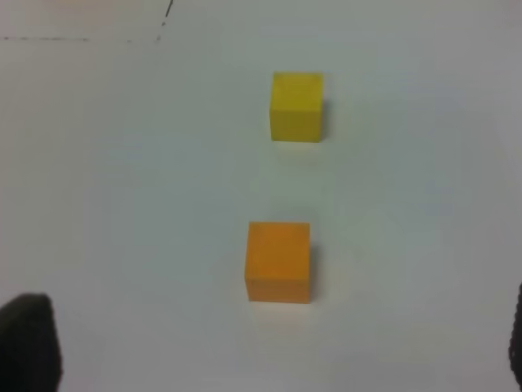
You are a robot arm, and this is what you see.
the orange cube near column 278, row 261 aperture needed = 4.1 cm
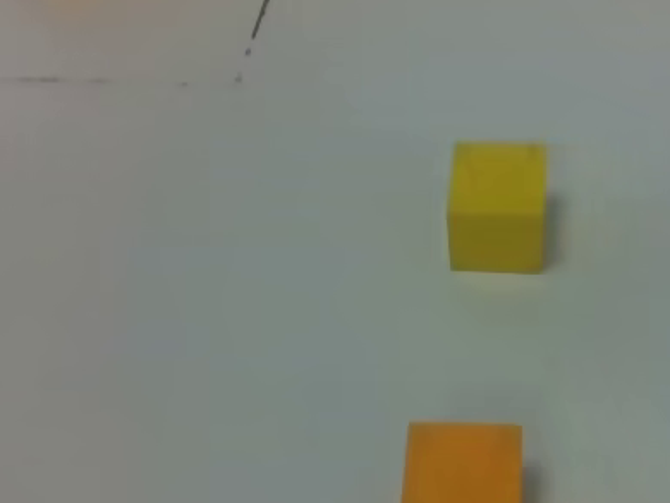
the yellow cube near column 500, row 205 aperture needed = 3.9 cm
